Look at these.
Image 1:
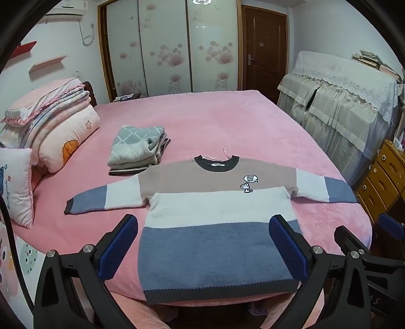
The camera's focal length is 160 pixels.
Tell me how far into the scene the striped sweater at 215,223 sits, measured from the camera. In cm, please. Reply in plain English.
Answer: Estimated at 39.8 cm.
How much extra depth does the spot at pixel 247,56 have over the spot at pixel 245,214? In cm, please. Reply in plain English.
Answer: The spot at pixel 247,56 is 176.7 cm farther back.
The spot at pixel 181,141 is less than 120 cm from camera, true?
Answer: Yes
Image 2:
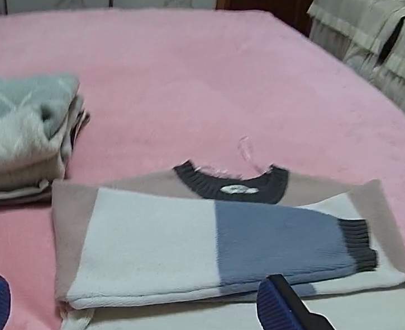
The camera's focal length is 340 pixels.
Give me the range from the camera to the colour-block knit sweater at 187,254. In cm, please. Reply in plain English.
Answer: 35.2 cm from the camera.
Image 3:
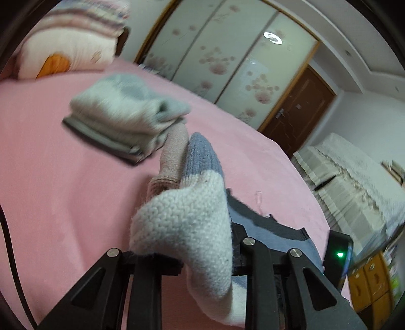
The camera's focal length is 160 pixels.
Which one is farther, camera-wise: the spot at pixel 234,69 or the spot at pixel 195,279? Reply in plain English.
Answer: I think the spot at pixel 234,69.
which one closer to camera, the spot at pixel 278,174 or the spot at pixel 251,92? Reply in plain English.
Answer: The spot at pixel 278,174, it seems.
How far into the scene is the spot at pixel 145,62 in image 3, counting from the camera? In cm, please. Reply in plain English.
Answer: 178.3 cm.
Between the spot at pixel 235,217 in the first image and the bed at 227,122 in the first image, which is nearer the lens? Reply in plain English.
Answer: Looks like the spot at pixel 235,217 in the first image.
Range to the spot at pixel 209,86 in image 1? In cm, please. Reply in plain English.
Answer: 208.5 cm or so.
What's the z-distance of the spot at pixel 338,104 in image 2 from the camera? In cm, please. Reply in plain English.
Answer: About 78.2 cm.
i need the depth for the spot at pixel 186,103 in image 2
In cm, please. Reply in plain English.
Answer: About 68.2 cm.
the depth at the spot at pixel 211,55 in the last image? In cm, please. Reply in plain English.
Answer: Estimated at 162.1 cm.
